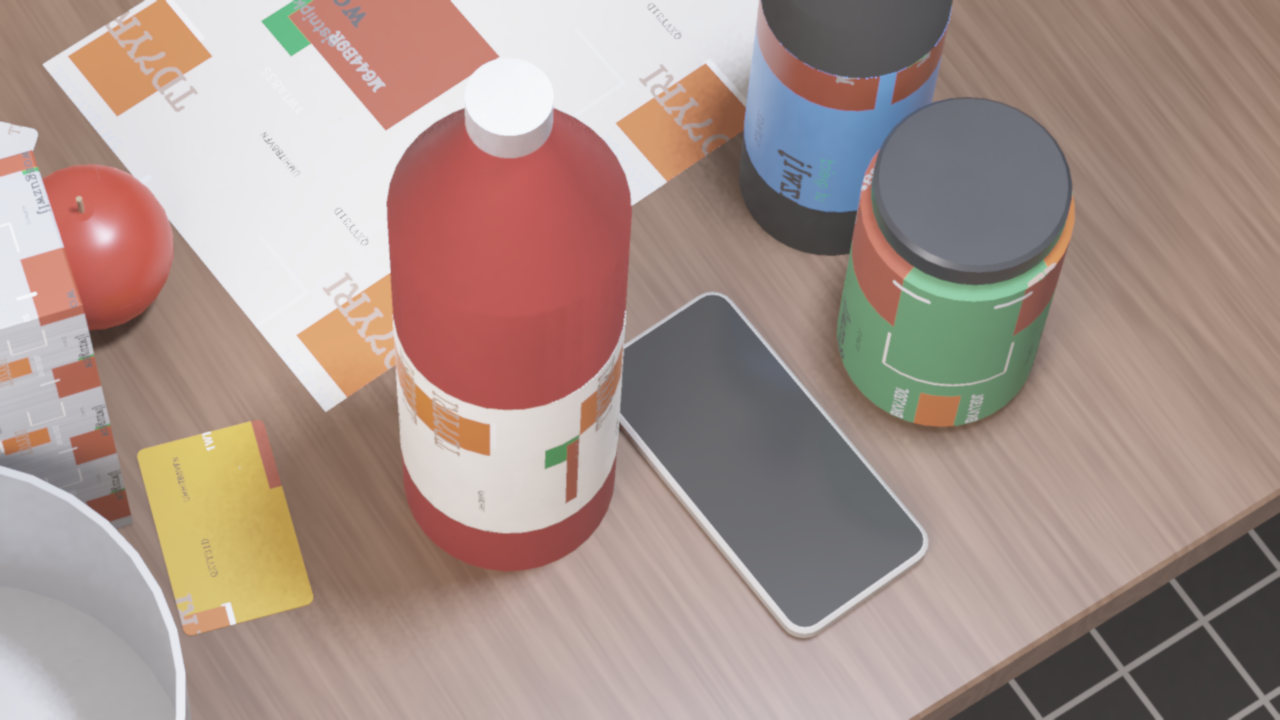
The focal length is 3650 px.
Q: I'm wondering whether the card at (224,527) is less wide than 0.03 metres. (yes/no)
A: no
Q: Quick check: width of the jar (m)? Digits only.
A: 0.08
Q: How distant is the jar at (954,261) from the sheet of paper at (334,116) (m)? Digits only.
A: 0.32
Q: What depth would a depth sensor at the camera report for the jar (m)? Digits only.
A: 1.40
